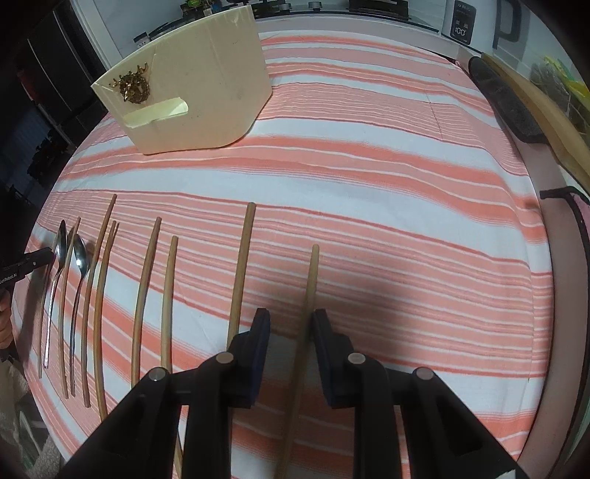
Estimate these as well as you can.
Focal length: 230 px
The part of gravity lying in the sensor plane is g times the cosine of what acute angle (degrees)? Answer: 64 degrees
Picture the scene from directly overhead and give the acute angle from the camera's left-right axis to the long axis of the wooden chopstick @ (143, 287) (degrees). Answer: 85 degrees
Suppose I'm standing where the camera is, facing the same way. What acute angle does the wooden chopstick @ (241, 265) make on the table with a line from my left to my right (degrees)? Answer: 85 degrees
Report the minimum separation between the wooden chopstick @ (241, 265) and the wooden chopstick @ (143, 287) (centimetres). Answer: 7.3 cm
